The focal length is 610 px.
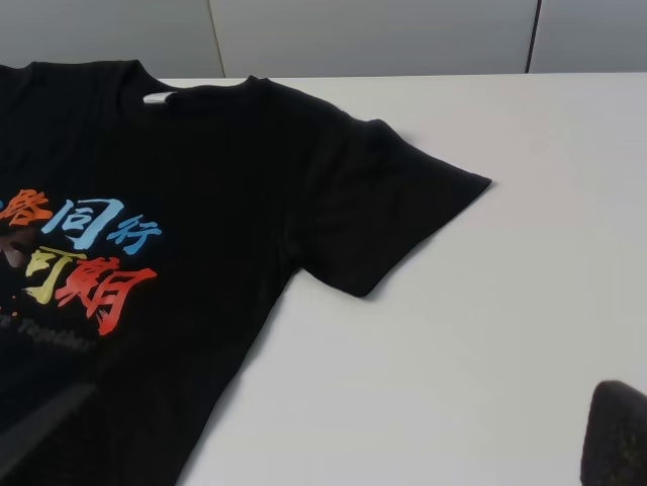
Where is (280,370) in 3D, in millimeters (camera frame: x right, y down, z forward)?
(-28, 85, 421)

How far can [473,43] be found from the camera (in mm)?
725

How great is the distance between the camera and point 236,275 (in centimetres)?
48.3

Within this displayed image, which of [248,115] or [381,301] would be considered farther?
[248,115]

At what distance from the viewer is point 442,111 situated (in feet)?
1.970

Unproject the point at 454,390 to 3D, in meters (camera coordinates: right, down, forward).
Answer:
(0.086, 0.093, 0.397)

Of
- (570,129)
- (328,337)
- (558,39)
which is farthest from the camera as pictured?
(558,39)

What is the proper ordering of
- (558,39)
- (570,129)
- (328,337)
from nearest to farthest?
(328,337) → (570,129) → (558,39)

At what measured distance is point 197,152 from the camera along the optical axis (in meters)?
0.591

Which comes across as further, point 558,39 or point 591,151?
point 558,39

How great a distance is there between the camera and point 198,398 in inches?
16.11

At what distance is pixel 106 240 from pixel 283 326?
18.4 cm

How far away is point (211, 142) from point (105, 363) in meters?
0.252

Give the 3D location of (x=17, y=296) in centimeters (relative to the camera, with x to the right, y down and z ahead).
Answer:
(-24.1, 3.9, 48.8)

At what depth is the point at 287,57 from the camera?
0.767 metres

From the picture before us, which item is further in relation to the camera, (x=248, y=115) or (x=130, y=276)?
(x=248, y=115)

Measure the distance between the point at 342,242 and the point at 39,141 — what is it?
1.142 feet

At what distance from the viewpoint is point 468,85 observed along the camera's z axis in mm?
626

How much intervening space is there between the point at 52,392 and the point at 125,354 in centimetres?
5.3

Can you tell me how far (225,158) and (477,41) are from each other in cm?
34.8

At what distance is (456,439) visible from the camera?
37.5cm

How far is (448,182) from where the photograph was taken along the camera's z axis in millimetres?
528

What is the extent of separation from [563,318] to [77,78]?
0.574 metres
